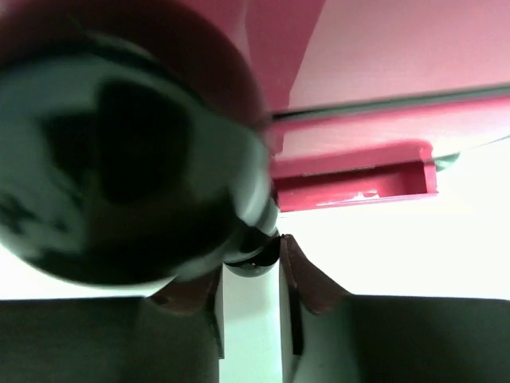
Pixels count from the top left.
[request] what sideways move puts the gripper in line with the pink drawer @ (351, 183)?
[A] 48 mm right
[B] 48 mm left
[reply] A
